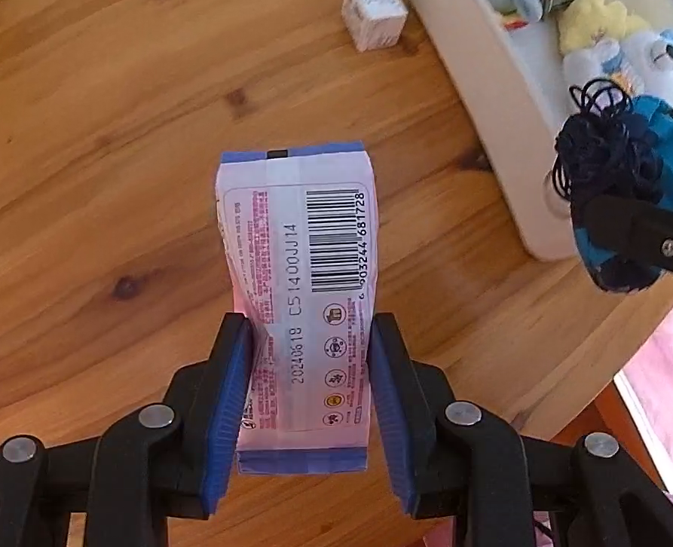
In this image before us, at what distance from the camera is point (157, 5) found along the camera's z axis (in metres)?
0.299

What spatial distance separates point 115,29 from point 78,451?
0.334m

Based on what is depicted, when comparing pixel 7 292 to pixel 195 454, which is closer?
pixel 195 454

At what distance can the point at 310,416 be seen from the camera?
12.9 centimetres

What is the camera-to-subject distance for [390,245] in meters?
0.298

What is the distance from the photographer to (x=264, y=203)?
11.5 cm

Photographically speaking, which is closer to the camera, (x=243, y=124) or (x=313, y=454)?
(x=313, y=454)

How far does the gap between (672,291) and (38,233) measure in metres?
0.486

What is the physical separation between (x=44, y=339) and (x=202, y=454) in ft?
0.801

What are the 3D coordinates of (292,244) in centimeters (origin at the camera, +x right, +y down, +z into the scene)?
(-1.1, -0.7, 11.6)

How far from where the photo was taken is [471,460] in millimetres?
74

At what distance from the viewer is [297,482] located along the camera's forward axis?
0.270 metres

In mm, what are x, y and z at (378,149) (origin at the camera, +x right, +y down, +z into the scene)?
(29, -82, 302)

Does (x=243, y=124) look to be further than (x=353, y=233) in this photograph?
Yes

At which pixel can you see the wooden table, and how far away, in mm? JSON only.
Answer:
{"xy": [79, 98], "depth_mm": 281}

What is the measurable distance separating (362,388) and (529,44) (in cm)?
33.7

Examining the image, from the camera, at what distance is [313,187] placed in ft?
0.380

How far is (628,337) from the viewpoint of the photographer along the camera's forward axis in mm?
306
